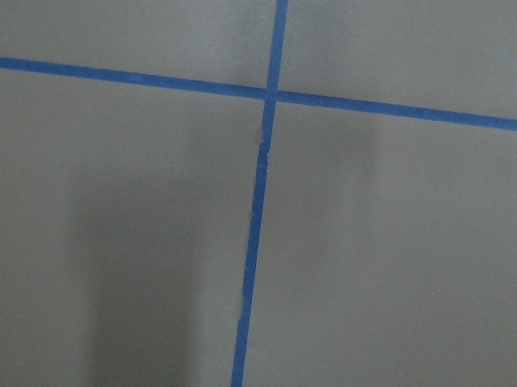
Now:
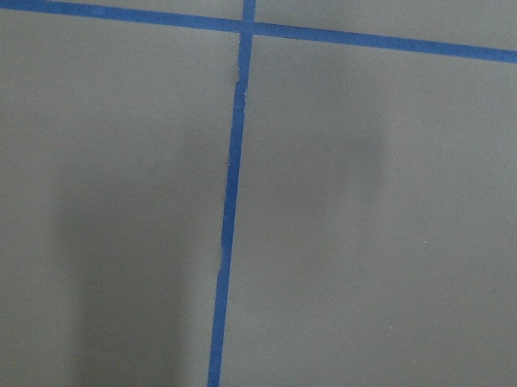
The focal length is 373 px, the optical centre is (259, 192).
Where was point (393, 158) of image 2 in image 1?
[403, 215]
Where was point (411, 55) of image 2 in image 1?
[420, 122]
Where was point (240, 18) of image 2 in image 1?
[265, 86]
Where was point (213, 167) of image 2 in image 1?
[237, 221]
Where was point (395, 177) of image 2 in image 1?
[404, 233]
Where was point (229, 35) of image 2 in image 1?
[254, 101]
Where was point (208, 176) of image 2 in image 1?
[232, 229]
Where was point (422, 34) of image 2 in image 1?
[430, 103]
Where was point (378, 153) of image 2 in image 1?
[389, 211]
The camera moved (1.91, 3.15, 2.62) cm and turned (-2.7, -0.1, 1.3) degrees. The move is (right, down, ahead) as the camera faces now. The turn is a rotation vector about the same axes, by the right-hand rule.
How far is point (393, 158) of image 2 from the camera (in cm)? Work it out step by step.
Same point in image 1: (403, 215)
Lens distortion: small
Without the rotation = (403, 215) rotated by (2.7, 0.1, -1.3) degrees = (404, 194)
Disparity in y = 194 − 158 = 36 px
Pixels from centre = 194 − 192 = 2 px
Depth = (focal length × move down − pixels from centre × move ahead) ÷ disparity = (373 × 3.15 − 2 × 2.62) ÷ 36 = (1174.95 − 5.24) ÷ 36 = 1169.71 ÷ 36 = 32.5 cm
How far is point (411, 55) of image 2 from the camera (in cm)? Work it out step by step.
Same point in image 1: (420, 122)
Lens distortion: small
Without the rotation = (420, 122) rotated by (2.7, 0.1, -1.3) degrees = (421, 100)
Disparity in y = 100 − 55 = 45 px
Pixels from centre = 100 − 192 = -92 px
Depth = (focal length × move down − pixels from centre × move ahead) ÷ disparity = (373 × 3.15 − (-92) × 2.62) ÷ 45 = (1174.95 − (-241.04)) ÷ 45 = 1415.99 ÷ 45 = 31.5 cm
